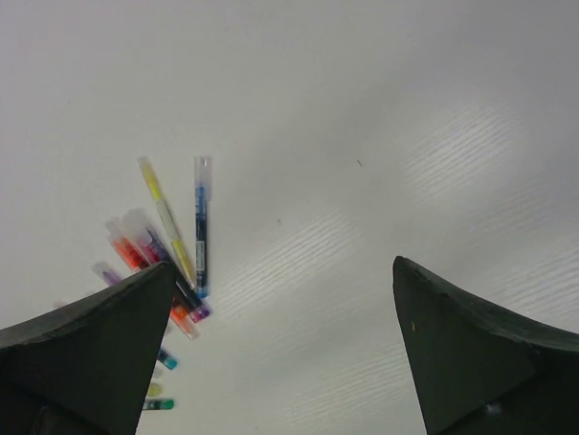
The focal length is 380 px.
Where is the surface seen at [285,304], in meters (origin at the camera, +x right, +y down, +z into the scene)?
(-0.003, 0.080, 0.349)

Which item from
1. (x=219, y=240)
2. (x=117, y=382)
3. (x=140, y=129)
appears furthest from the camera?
(x=140, y=129)

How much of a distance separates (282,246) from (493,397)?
0.917 ft

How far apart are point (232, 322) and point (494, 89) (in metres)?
0.305

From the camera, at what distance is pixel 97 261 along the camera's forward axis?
1.423ft

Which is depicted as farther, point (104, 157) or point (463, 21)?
point (104, 157)

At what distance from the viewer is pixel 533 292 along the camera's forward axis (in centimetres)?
27.6

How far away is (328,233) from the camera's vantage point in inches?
13.14

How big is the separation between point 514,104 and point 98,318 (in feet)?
1.005

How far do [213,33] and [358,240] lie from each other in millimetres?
249

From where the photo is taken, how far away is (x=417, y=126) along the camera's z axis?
30.5 centimetres

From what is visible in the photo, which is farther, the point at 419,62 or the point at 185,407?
the point at 185,407

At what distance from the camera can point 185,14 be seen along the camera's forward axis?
0.389 meters

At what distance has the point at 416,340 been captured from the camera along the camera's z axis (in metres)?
0.121

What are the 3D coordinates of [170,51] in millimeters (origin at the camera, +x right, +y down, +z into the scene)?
(-124, -174, 395)

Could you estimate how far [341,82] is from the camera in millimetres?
328

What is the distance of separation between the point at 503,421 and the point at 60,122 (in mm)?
521

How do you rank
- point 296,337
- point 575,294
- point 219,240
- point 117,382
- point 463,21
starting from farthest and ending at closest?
point 219,240, point 296,337, point 463,21, point 575,294, point 117,382

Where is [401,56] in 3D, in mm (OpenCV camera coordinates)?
(93, -133, 310)

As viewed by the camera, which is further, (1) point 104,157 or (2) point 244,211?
(1) point 104,157

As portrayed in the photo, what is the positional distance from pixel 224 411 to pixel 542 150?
0.363 m

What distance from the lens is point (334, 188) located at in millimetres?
331

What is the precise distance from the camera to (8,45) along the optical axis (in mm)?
491
